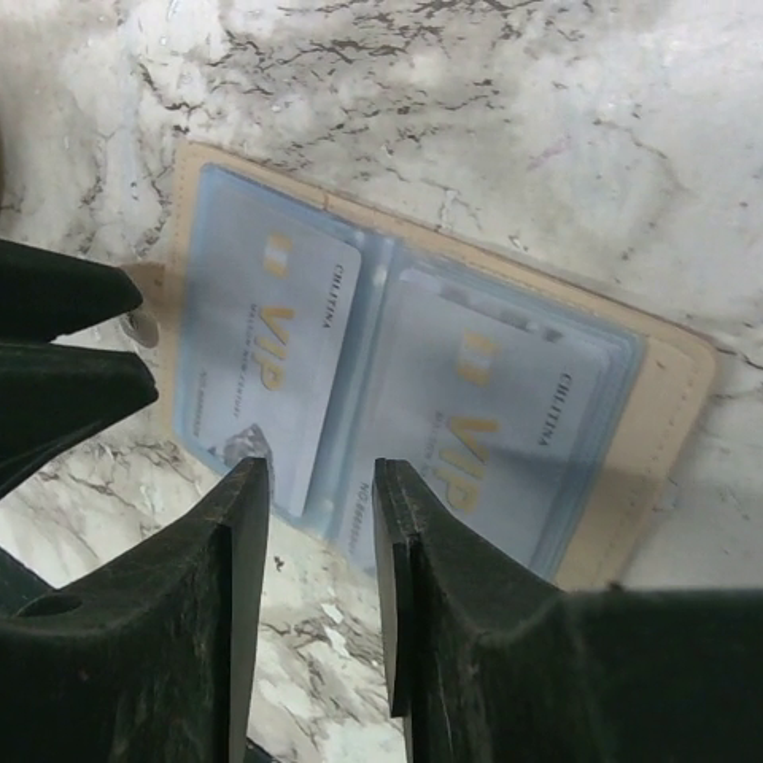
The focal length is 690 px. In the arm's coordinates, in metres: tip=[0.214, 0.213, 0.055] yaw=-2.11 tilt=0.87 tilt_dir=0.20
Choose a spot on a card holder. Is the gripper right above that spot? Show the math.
Card holder: pixel (371, 342)
Going straight down, the gripper lands at: (424, 422)
Gap right in the image: about -0.016 m
Gap up in the image: about 0.019 m
Image right, in the arm's axes = (cos(yaw), sin(yaw)) = (cos(-2.11), sin(-2.11)) = (-0.513, -0.858)
Image up, in the arm's axes = (-sin(yaw), cos(yaw)) = (0.858, -0.513)
Move = gap right * image right + gap up * image up = -0.016 * (-0.513, -0.858) + 0.019 * (0.858, -0.513) = (0.025, 0.004) m
Goal = tip + move = (0.214, 0.213) + (0.025, 0.004) = (0.239, 0.217) m
Distance to move = sqrt(0.025^2 + 0.004^2) = 0.025 m
Lined up (within 0.02 m)? 0.025 >= 0.02, so no
